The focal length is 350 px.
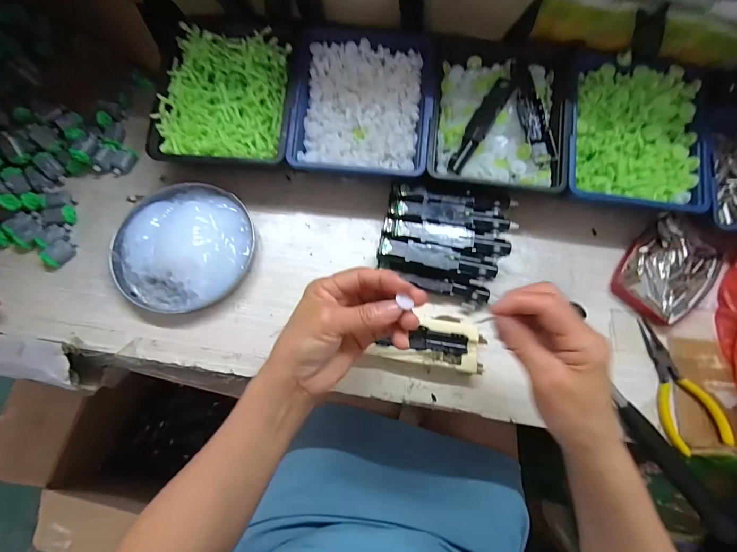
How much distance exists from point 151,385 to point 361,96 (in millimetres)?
819

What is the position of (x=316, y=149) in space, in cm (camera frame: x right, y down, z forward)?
(-5.6, -13.7, 38.4)

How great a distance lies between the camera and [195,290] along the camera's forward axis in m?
0.354

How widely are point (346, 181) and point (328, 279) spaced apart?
18.7cm

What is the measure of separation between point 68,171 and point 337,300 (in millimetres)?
375

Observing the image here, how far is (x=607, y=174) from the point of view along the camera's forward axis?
0.381 metres

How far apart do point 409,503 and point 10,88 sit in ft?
2.250

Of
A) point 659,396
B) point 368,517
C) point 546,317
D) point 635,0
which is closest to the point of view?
point 546,317

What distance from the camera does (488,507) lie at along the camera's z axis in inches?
16.07

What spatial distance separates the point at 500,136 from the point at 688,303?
268 millimetres

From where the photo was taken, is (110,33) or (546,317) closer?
(546,317)

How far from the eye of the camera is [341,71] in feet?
1.295

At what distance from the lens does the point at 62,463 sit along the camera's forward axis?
67.4cm

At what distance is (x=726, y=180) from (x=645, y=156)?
104mm

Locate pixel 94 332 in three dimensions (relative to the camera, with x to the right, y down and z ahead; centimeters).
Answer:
(-27.8, 5.7, 36.0)

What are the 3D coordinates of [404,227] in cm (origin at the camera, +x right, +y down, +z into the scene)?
(3.7, -5.0, 36.5)

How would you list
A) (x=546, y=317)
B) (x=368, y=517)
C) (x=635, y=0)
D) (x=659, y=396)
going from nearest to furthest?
(x=546, y=317), (x=635, y=0), (x=659, y=396), (x=368, y=517)

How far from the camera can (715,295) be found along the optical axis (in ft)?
1.254

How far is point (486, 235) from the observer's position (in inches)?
14.60

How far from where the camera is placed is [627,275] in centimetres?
39.1

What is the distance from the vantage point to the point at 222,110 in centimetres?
38.3

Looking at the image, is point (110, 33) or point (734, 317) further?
point (110, 33)
